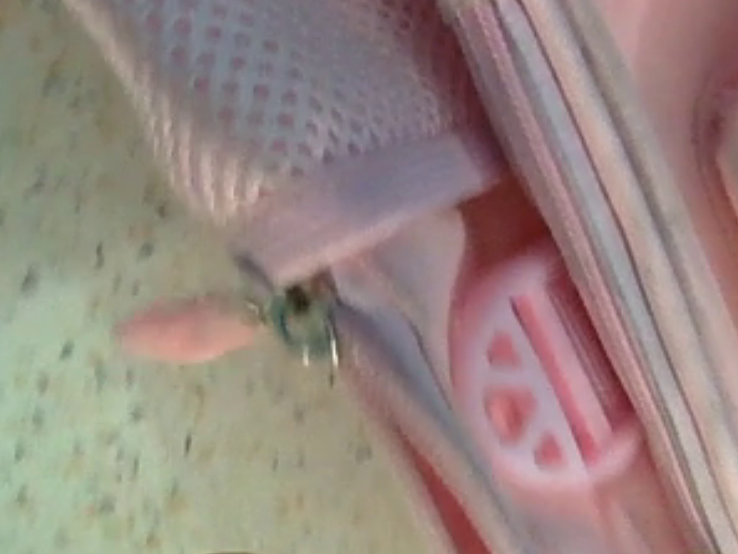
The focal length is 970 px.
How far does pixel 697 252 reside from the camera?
0.444 feet

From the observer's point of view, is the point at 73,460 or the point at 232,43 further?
the point at 73,460

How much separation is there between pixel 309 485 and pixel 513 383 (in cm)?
5.3

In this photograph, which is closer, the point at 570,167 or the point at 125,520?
the point at 570,167

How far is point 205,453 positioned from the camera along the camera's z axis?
0.172 meters

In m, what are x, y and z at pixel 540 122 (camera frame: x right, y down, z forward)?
(0.023, -0.021, 0.129)

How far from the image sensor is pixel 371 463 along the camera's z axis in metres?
0.180

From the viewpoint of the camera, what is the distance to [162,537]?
0.557ft

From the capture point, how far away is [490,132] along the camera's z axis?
0.137 metres

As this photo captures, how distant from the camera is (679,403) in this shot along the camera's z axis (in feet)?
0.446

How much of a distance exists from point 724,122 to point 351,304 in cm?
6.4

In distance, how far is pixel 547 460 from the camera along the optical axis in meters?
0.141

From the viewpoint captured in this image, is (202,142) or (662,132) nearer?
(202,142)

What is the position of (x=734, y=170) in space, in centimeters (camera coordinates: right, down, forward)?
(5.5, -1.6, 14.0)

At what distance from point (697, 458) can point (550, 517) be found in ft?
0.076

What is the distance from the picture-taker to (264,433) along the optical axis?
17.5 centimetres

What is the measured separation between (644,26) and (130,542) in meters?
0.120

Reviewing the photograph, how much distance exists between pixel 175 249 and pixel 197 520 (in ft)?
0.155

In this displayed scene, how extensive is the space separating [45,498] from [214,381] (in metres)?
0.033

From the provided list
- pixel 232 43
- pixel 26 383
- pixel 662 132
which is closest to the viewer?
pixel 232 43

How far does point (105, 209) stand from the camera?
16.9 centimetres

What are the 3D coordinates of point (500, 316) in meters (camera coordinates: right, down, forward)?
(0.019, 0.006, 0.139)

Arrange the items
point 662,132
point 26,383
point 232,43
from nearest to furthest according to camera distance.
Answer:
point 232,43, point 662,132, point 26,383
